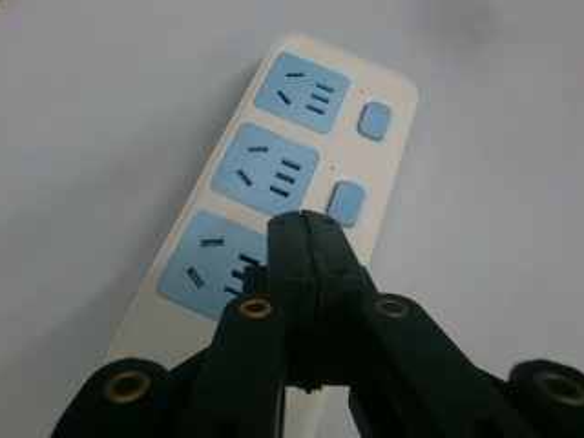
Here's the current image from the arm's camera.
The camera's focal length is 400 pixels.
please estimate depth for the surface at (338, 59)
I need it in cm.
Roughly 18.0 centimeters from the viewpoint.
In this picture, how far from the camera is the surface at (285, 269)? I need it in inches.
3.2 inches, roughly.
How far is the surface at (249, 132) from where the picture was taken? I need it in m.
Around 0.158 meters.
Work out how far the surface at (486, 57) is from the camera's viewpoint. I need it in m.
That's 0.239 meters.
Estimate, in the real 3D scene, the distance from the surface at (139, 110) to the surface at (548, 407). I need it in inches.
It's about 7.3 inches.
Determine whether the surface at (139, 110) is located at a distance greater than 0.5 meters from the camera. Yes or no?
no
